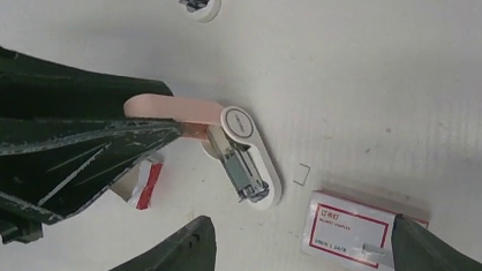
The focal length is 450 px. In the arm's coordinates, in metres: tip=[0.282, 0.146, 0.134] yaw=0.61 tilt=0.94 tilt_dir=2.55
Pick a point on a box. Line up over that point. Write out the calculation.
Box: at (359, 232)
Where the gripper would land: (396, 197)
Gap right in the picture ~ -0.018 m
Gap up in the picture ~ -0.019 m
Picture right, in the arm's axes = (cos(yaw), sin(yaw)) = (cos(0.61), sin(0.61)) = (0.820, 0.573)
Picture up, in the arm's axes = (-sin(yaw), cos(yaw)) = (-0.573, 0.820)
Move = gap right * picture right + gap up * picture up = -0.018 * (0.820, 0.573) + (-0.019) * (-0.573, 0.820) = (-0.004, -0.026) m
Goal = tip + move = (0.282, 0.146) + (-0.004, -0.026) = (0.278, 0.120) m
Distance to move = sqrt((-0.004)**2 + (-0.026)**2) = 0.026 m
Already lined up (within 0.02 m)? 0.026 >= 0.02, so no
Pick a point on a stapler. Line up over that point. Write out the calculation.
Stapler: at (240, 159)
Where the gripper would land: (396, 197)
Gap right in the picture ~ -0.093 m
Gap up in the picture ~ 0.021 m
Picture right, in the arm's axes = (cos(yaw), sin(yaw)) = (cos(0.61), sin(0.61)) = (0.820, 0.573)
Picture up, in the arm's axes = (-sin(yaw), cos(yaw)) = (-0.573, 0.820)
Move = gap right * picture right + gap up * picture up = -0.093 * (0.820, 0.573) + 0.021 * (-0.573, 0.820) = (-0.088, -0.036) m
Goal = tip + move = (0.282, 0.146) + (-0.088, -0.036) = (0.194, 0.110) m
Distance to move = sqrt((-0.088)**2 + (-0.036)**2) = 0.095 m
Already lined up (within 0.02 m)? 0.095 >= 0.02, so no
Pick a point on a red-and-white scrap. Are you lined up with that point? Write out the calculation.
Red-and-white scrap: at (145, 180)
Where the gripper would land: (396, 197)
Gap right in the picture ~ -0.180 m
Gap up in the picture ~ 0.005 m
Picture right, in the arm's axes = (cos(yaw), sin(yaw)) = (cos(0.61), sin(0.61)) = (0.820, 0.573)
Picture up, in the arm's axes = (-sin(yaw), cos(yaw)) = (-0.573, 0.820)
Move = gap right * picture right + gap up * picture up = -0.180 * (0.820, 0.573) + 0.005 * (-0.573, 0.820) = (-0.150, -0.099) m
Goal = tip + move = (0.282, 0.146) + (-0.150, -0.099) = (0.132, 0.047) m
Distance to move = sqrt((-0.150)**2 + (-0.099)**2) = 0.180 m
Lined up (within 0.02 m)? 0.180 >= 0.02, so no
